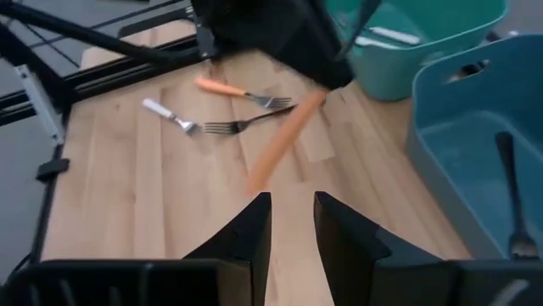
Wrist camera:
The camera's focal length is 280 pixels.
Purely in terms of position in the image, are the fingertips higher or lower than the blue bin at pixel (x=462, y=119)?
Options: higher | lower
lower
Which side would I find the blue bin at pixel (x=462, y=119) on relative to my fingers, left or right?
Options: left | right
right
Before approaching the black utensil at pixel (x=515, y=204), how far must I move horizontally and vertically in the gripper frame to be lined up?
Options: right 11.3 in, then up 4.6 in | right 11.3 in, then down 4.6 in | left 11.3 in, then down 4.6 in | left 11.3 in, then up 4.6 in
right 11.3 in, then down 4.6 in
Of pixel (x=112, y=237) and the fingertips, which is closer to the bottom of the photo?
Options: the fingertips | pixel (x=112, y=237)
pixel (x=112, y=237)
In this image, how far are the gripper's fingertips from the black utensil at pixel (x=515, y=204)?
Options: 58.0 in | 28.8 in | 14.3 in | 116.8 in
14.3 in
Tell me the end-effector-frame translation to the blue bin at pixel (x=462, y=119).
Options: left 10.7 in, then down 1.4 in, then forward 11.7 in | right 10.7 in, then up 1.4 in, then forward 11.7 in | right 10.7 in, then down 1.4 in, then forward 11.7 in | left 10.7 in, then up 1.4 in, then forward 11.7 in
right 10.7 in, then down 1.4 in, then forward 11.7 in
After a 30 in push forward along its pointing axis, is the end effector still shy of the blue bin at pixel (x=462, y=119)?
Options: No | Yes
No
